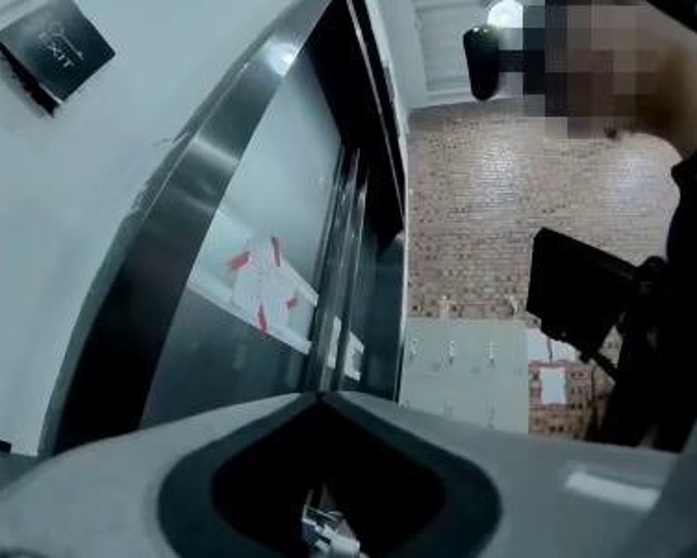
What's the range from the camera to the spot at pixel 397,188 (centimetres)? about 208.6 cm
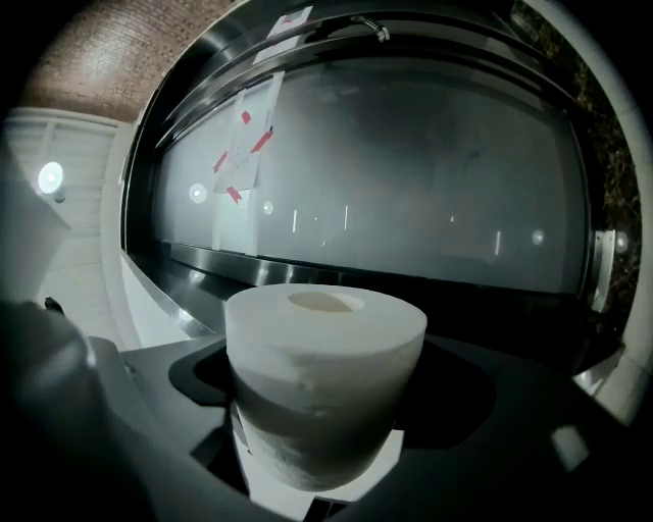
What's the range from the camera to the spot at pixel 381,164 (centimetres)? about 31.5 cm
